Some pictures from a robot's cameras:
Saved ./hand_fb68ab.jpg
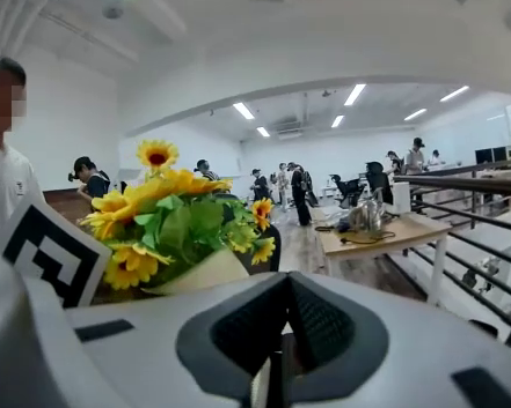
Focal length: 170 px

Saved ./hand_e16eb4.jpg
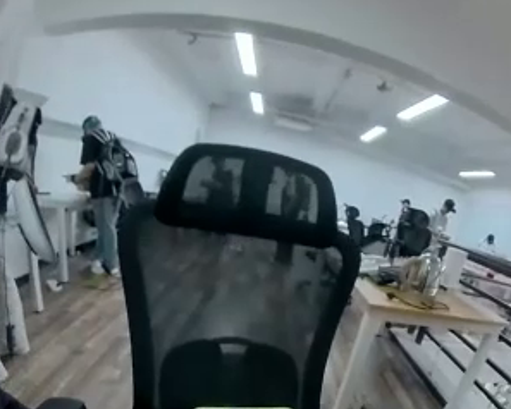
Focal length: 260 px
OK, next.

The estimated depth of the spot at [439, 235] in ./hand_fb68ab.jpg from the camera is 0.69 m.
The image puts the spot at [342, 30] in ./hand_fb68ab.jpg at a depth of 1.32 m.
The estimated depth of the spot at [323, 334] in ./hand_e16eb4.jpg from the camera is 0.54 m.
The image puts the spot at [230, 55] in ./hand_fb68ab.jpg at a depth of 1.71 m.
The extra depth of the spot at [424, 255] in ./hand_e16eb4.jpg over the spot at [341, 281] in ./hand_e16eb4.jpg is 0.39 m.
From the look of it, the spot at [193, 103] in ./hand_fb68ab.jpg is 1.91 m from the camera.
